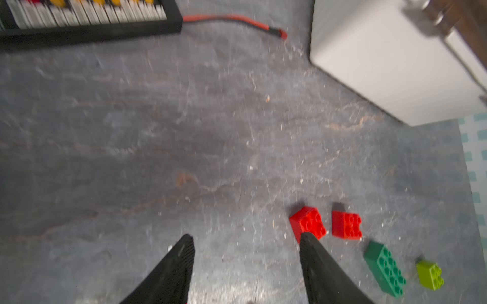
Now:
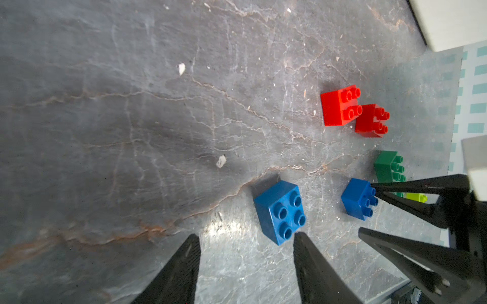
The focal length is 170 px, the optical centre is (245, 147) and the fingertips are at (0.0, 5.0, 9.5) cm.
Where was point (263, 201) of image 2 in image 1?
out of view
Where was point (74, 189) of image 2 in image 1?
out of view
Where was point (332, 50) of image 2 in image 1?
[295, 176]
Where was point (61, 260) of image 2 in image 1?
out of view
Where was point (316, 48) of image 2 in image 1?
[279, 183]
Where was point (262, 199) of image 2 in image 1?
out of view
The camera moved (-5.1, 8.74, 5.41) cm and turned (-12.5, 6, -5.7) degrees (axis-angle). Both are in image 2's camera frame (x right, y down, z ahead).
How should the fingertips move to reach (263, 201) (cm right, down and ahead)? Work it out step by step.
In image 1: out of view, so can't triangulate
Depth ≈ 12.9 cm
Right of the camera ≈ 1.4 cm
Down from the camera ≈ 3.8 cm
Offset = (right, down, depth) - fingertips = (1.4, 3.8, 12.9) - (0.0, 5.0, 9.5) = (1.4, -1.2, 3.4) cm
Between the fingers? no
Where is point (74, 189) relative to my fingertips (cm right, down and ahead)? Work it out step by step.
In image 1: out of view, so can't triangulate
Depth ≈ 7.9 cm
Right of the camera = (x - centre x) · depth / focal length = (74 - 245) · 7.9 / 170 = -7.9 cm
Down from the camera = (y - centre y) · depth / focal length = (189 - 147) · 7.9 / 170 = 2.0 cm
Offset = (right, down, depth) - fingertips = (-7.9, 2.0, 7.9) - (0.0, 5.0, 9.5) = (-7.9, -3.0, -1.6) cm
Between the fingers? no
